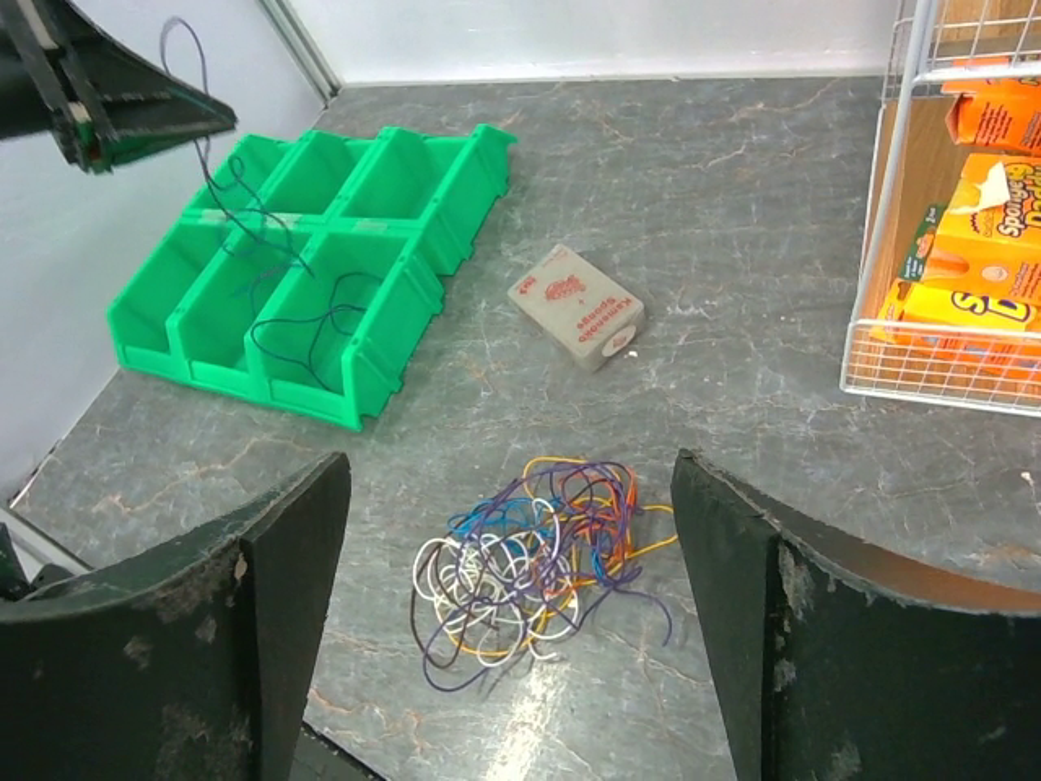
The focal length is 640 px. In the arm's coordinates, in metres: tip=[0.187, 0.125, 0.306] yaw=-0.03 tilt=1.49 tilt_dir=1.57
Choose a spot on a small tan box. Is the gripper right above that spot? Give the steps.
Small tan box: pixel (591, 316)
Where the gripper would land: (683, 683)
Gap right in the picture ≈ -0.027 m
Gap up in the picture ≈ 0.272 m
Picture right, in the arm's axes = (cos(yaw), sin(yaw)) = (cos(-0.03), sin(-0.03)) = (1.000, -0.030)
Picture up, in the arm's axes = (-sin(yaw), cos(yaw)) = (0.030, 1.000)
Move = gap right * picture right + gap up * picture up = -0.027 * (1.000, -0.030) + 0.272 * (0.030, 1.000) = (-0.019, 0.273) m
Target = tip + move = (0.187, 0.125) + (-0.019, 0.273) = (0.168, 0.398) m
Distance to move = sqrt((-0.019)^2 + 0.273^2) = 0.274 m
Lined up (within 0.02 m)? 0.274 >= 0.02, so no
